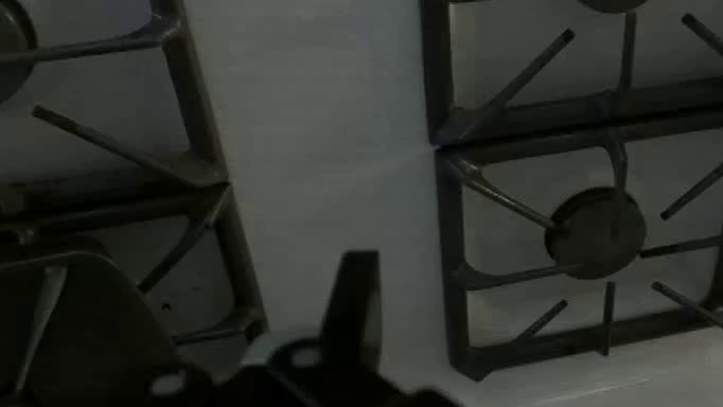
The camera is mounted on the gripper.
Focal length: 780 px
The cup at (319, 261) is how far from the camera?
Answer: The camera can't see the cup from here.
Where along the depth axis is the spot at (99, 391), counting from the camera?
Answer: About 0.584 m from the camera.
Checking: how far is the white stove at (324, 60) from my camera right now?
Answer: Approximately 0.502 m.
